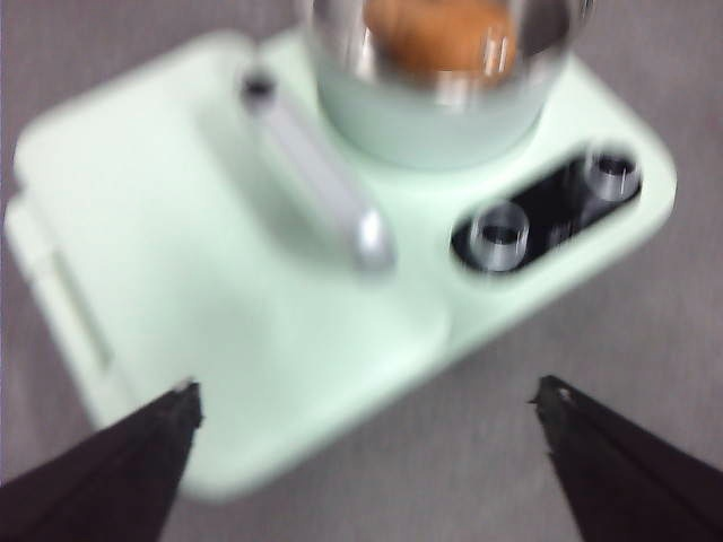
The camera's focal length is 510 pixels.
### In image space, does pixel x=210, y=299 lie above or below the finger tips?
above

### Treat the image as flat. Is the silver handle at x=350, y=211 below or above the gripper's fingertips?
above

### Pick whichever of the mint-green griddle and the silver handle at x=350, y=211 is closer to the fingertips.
the silver handle

